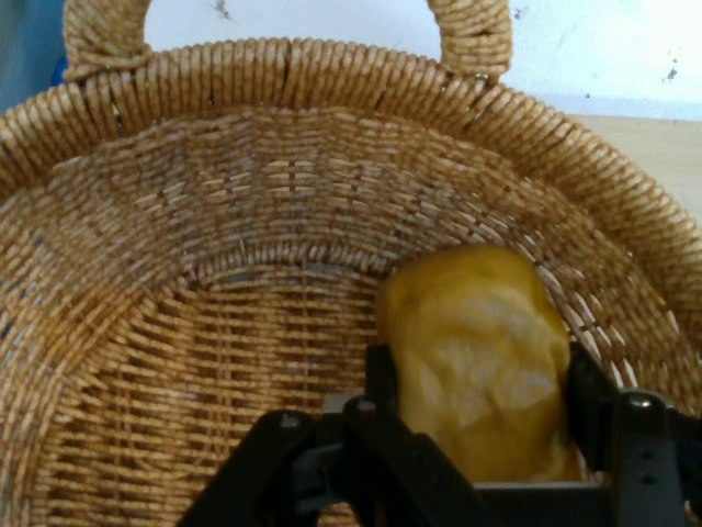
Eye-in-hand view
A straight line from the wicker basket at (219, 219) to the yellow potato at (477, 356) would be 10 cm long.
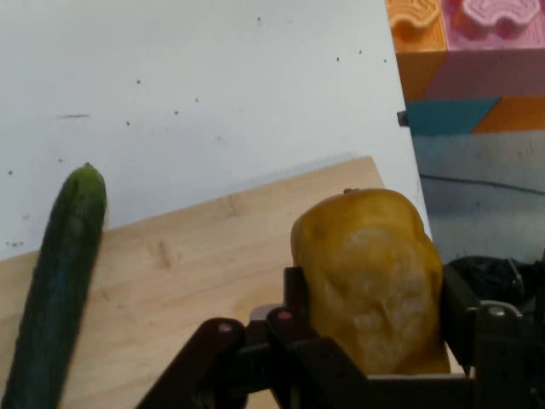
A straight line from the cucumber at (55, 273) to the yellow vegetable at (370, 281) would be 27 cm long.
